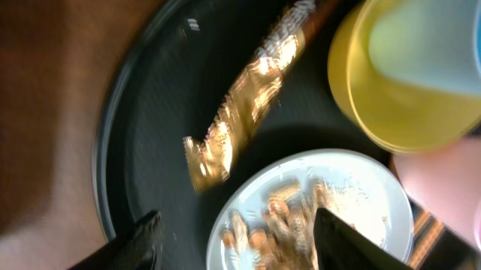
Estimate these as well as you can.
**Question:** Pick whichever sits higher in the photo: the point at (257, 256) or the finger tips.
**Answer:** The finger tips

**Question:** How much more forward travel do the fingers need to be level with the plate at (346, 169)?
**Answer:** Approx. 3.8 in

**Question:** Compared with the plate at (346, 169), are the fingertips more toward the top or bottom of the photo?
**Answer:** Bottom

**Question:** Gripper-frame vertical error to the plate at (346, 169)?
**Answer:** 1.6 in down

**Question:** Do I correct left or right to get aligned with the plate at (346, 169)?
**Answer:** Right

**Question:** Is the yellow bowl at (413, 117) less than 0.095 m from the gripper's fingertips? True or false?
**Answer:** False

